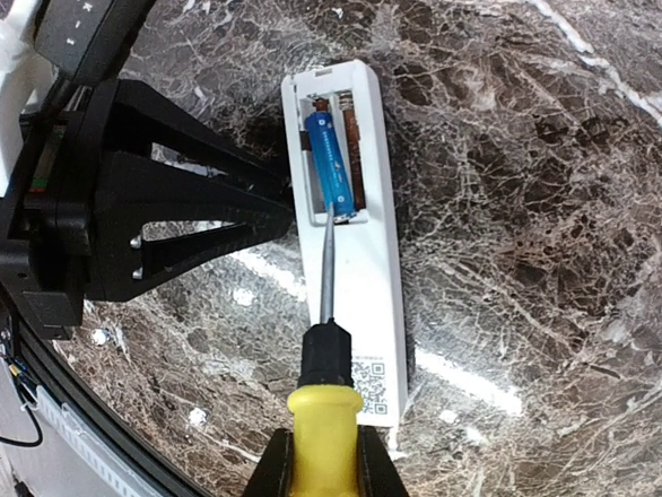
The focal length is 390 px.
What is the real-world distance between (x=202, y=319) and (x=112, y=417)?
0.545 feet

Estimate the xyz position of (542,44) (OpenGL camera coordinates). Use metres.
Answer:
(0.083, 0.079, -0.121)

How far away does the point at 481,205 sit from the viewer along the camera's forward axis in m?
0.143

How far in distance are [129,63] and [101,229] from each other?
150 millimetres

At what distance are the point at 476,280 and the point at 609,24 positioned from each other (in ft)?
0.399

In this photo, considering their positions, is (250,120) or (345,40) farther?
(250,120)

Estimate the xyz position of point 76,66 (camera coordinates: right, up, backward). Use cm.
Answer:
(-6.1, 4.4, -7.2)

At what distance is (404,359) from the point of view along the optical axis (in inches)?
6.14

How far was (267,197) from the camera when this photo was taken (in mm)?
158

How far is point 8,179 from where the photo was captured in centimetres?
8.4

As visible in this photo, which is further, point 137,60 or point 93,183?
point 137,60

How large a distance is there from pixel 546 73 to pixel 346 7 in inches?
3.46

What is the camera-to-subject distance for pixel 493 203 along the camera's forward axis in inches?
5.57

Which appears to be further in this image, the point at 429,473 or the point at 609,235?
the point at 429,473

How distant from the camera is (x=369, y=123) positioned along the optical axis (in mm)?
134

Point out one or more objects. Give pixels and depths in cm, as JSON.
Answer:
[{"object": "yellow-handled screwdriver", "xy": [327, 416], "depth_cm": 8.1}, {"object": "blue battery", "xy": [330, 162], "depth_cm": 13.9}]

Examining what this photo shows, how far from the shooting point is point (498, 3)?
12.4 centimetres

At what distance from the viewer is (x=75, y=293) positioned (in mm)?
105
